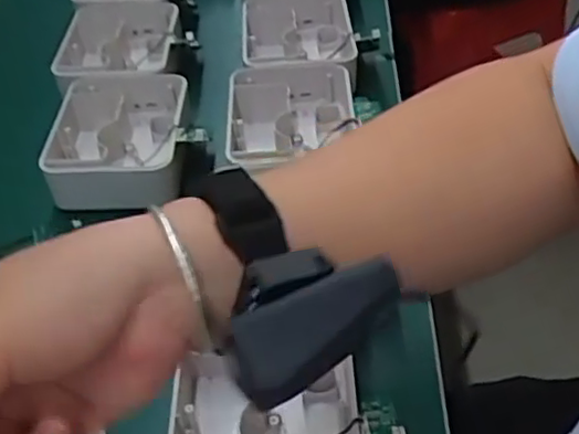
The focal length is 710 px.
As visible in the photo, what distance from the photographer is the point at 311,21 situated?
0.699 meters

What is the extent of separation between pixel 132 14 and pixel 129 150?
17.8 cm

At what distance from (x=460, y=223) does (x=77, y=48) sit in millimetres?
458

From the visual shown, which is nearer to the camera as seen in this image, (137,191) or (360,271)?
(360,271)

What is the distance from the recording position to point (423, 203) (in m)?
0.324

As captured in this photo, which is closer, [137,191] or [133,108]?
[137,191]

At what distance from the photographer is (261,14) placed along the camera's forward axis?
2.258 ft

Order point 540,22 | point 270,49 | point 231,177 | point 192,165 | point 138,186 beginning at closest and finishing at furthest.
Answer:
1. point 231,177
2. point 138,186
3. point 192,165
4. point 270,49
5. point 540,22

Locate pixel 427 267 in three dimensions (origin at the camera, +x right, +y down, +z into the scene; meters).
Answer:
(0.065, 0.024, 0.334)

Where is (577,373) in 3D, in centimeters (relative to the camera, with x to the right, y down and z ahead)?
(21.5, 11.7, 52.6)

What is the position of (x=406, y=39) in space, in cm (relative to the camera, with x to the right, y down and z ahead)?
(19.6, -29.9, 120.6)

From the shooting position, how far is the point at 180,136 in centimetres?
53.9

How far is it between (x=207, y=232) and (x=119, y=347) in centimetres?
5.5

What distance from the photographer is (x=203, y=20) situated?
2.523 feet

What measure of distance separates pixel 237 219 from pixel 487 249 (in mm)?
129

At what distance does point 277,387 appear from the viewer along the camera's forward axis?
249 mm

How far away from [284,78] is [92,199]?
0.608 ft

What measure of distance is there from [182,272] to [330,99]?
0.369 m

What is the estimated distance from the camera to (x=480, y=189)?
33.0cm

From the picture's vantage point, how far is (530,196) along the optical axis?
0.339 metres

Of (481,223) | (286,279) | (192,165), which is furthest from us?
(192,165)

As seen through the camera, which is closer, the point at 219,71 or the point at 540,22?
the point at 219,71

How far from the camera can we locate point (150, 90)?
23.78 inches
